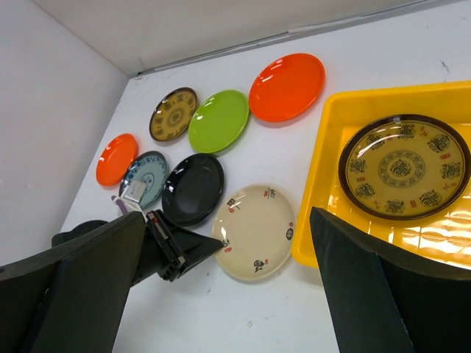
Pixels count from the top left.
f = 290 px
Suppose a fan blew on the teal plate at (148, 169) from the side that faces away from the centre of the picture. Which way would it get pushed, right or left?
=> Right.
Which side should I shove the yellow bin at (438, 237) from, right or left, so it slides out of the frame across the more distant side edge?
=> Right.
